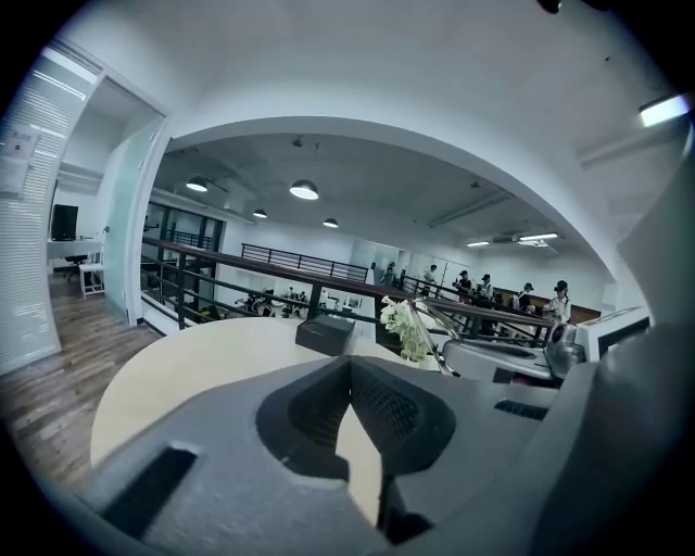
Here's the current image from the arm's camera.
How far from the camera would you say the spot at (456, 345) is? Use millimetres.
135mm
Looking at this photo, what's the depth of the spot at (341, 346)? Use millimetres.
591mm
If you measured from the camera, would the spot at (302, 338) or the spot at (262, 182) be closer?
the spot at (302, 338)
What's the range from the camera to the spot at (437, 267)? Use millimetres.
6306mm
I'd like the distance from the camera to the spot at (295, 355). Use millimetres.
551mm
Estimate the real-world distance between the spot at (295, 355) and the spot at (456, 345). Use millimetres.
557mm
